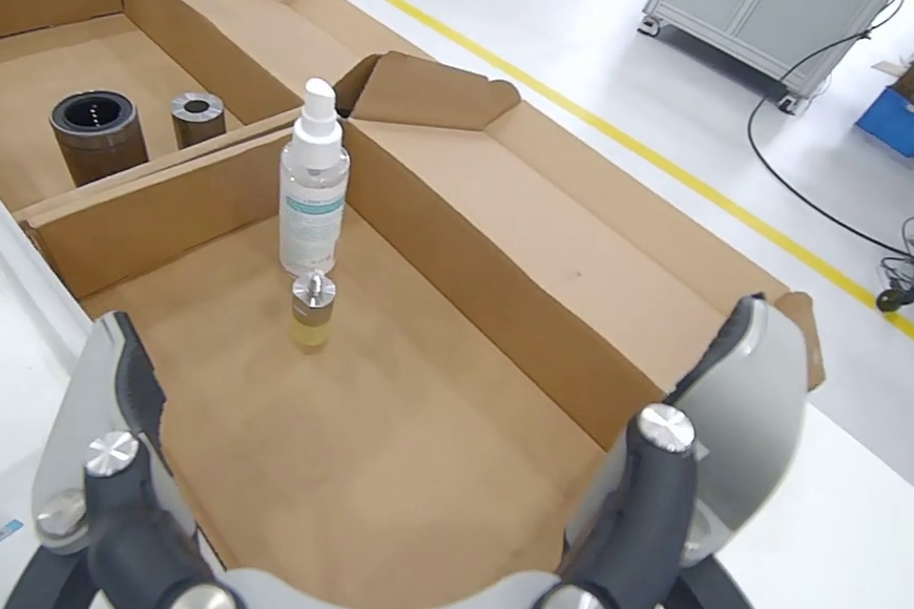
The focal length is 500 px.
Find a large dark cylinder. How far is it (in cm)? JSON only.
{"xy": [92, 137], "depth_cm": 30.7}
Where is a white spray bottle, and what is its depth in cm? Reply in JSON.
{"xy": [314, 186], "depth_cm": 29.0}
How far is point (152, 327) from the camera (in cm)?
31.2
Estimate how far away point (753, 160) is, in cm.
200.4
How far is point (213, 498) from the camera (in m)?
0.26
